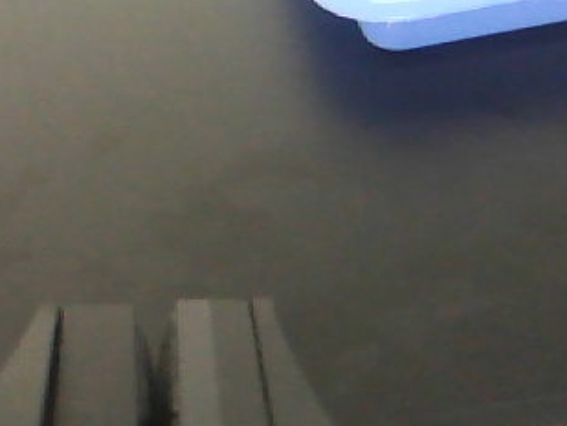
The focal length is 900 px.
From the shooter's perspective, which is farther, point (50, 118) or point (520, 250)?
point (50, 118)

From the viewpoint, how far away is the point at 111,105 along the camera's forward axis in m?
0.371

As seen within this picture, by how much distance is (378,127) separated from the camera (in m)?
0.343

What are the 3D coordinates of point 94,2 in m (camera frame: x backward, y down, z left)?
(-0.436, -0.104, 0.093)

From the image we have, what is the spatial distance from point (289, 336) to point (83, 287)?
0.235 feet

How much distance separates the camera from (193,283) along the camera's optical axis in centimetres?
29.6

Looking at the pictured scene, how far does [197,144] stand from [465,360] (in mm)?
132

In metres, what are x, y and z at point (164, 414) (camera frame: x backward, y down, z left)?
(-0.093, 0.020, 0.012)

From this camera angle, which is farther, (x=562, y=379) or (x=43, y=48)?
(x=43, y=48)

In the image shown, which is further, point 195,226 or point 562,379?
point 195,226

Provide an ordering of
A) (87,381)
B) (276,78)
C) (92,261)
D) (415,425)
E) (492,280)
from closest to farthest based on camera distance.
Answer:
(87,381), (415,425), (492,280), (92,261), (276,78)

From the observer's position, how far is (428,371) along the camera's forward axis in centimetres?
26.6

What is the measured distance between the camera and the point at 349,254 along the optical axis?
0.982 feet

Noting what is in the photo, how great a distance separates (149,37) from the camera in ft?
1.334

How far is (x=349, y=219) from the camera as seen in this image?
31.0cm

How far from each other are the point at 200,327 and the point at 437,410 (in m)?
0.166

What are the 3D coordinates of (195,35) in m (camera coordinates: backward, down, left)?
(-0.403, -0.080, 0.039)

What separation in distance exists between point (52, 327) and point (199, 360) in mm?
19

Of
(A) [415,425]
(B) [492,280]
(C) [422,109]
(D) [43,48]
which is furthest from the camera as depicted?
(D) [43,48]

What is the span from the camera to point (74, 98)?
37.8cm

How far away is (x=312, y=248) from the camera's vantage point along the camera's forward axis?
30.3cm

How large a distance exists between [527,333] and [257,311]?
0.180 m

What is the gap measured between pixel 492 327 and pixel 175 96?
6.36 inches
